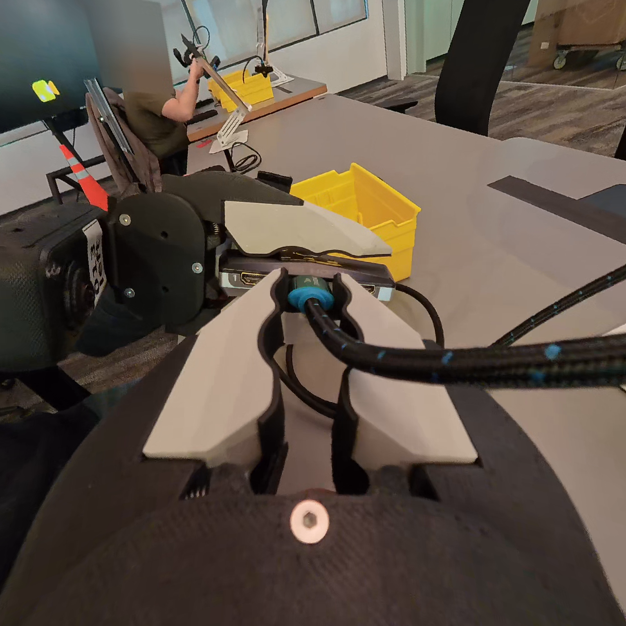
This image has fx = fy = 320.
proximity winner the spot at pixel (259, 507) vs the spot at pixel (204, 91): the spot at pixel (259, 507)
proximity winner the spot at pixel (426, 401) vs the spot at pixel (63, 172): the spot at pixel (426, 401)
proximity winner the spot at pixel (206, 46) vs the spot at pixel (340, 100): the spot at pixel (340, 100)
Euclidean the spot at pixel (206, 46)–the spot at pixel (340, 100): 378 cm
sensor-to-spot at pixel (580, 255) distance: 39 cm
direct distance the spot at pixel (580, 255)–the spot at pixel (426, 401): 44 cm
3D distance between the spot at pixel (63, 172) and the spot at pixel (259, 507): 419 cm
